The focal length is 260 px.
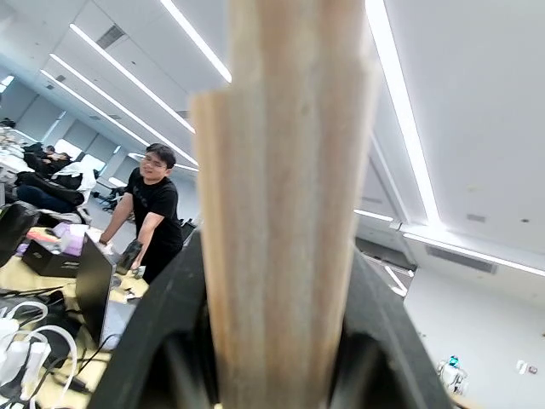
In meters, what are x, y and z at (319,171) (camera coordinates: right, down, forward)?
(0.010, -0.008, 0.051)

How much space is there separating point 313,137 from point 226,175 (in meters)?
0.019

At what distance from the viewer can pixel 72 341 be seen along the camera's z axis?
2.158 ft

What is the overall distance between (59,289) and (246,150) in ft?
3.889

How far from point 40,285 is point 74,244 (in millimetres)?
203

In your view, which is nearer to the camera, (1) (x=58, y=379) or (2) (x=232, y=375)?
(2) (x=232, y=375)

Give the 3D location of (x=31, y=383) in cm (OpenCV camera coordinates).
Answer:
(-42.1, 30.3, 44.3)

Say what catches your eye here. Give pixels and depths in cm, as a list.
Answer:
- pale wooden leg (285, 214): 5.3 cm

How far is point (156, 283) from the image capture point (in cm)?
6.3

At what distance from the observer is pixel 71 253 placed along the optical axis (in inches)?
40.37

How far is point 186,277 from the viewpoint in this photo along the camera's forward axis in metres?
0.064

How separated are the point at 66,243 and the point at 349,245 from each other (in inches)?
50.56

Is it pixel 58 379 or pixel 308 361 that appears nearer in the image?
pixel 308 361

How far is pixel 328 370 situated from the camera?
0.205ft

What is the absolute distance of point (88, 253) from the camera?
854mm

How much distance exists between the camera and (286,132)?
0.161 feet

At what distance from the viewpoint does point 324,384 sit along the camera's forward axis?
0.206ft
